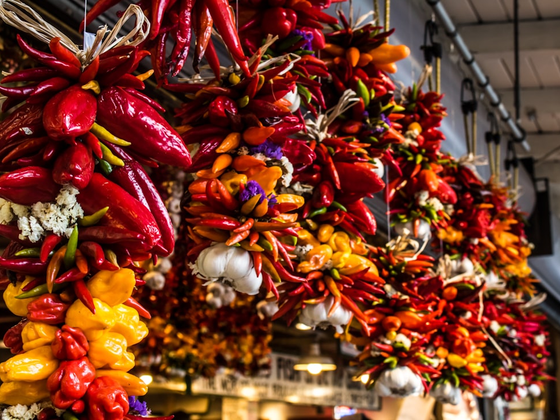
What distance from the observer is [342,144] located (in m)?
1.71

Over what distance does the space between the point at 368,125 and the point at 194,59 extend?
74 centimetres

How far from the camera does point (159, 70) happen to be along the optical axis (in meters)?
1.18

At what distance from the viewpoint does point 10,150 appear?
1.01m

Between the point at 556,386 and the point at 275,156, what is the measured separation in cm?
860

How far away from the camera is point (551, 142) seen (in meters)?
7.59

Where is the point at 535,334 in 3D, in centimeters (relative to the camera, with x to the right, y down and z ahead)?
(130, 64, 374)

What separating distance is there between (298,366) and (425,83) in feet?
7.37

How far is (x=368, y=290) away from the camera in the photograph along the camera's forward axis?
172 centimetres

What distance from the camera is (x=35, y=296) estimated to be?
37.9 inches

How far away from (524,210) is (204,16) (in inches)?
193

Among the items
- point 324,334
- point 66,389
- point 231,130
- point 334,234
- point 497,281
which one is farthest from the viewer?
point 324,334

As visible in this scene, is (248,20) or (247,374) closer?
(248,20)

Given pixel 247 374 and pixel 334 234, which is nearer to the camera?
pixel 334 234

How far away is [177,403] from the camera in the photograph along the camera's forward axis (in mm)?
6574

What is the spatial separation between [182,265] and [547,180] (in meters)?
3.85

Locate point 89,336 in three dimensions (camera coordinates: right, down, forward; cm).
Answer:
(-25, 16, 95)

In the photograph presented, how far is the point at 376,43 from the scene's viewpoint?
193cm

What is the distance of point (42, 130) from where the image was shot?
39.4 inches

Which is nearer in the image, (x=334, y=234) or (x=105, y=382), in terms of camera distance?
(x=105, y=382)

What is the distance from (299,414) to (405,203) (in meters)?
7.21

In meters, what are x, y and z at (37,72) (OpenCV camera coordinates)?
(-0.34, -0.19, 1.02)

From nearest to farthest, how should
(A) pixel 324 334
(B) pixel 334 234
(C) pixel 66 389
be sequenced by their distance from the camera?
1. (C) pixel 66 389
2. (B) pixel 334 234
3. (A) pixel 324 334
